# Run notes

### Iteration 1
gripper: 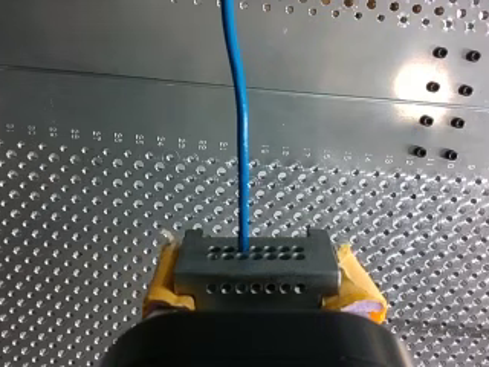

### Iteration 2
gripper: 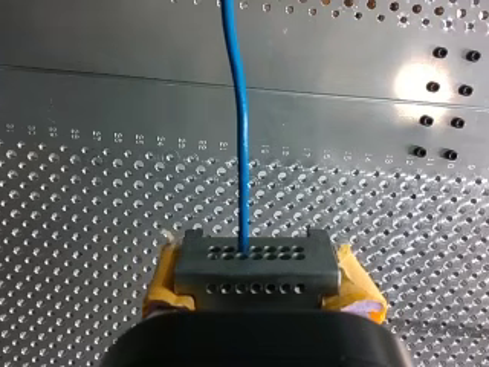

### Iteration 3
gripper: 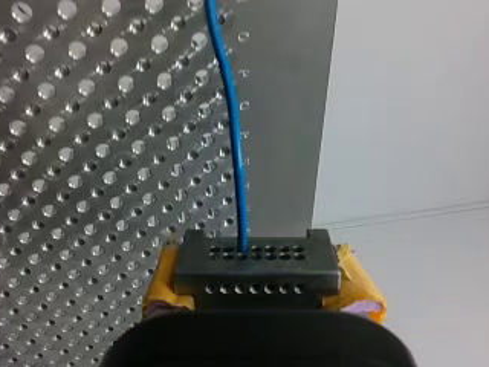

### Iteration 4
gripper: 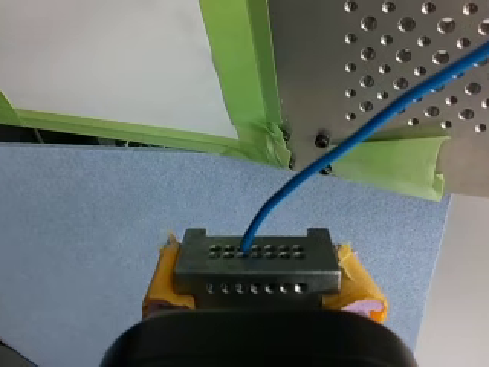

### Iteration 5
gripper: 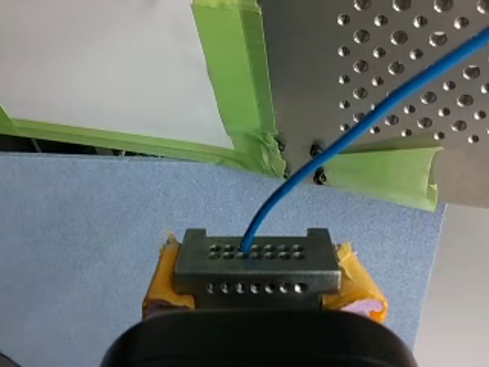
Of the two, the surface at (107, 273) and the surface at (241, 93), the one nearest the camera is the surface at (241, 93).
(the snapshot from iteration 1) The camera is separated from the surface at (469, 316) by 49.2 cm.
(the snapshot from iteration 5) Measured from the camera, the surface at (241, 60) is 30.4 cm away.
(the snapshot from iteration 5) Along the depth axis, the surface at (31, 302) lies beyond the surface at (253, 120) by 28.0 cm.
